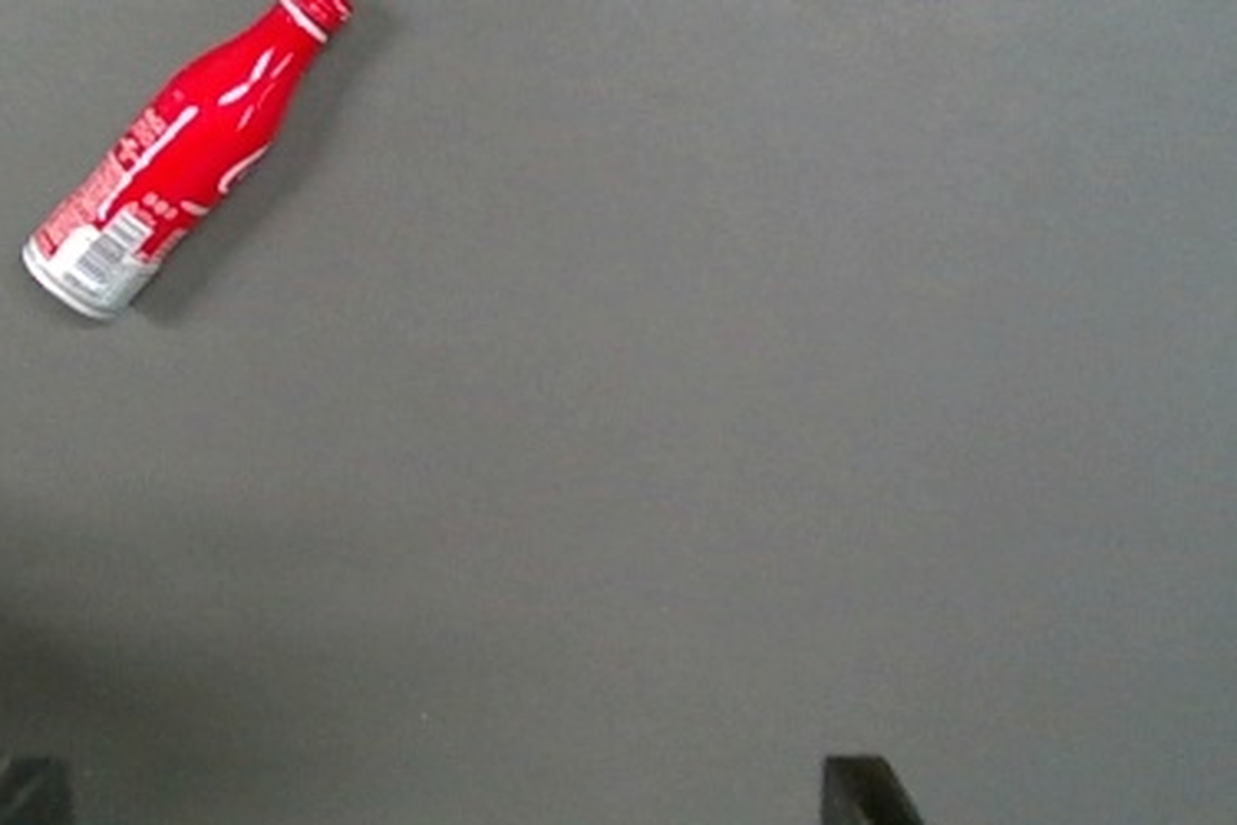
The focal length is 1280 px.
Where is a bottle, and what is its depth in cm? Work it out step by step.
Pixel: (216, 113)
Edges: (153, 103), (238, 180)
Size in the image = √((238 − 153)² + (180 − 103)²) = 115 px
True size ≈ 5.0 cm
Depth = focal length × true size / size in the image = 1280 × 5.0 / 115 = 55.7 cm
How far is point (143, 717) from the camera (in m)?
0.649
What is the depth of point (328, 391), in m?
0.624
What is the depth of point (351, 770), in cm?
65.3
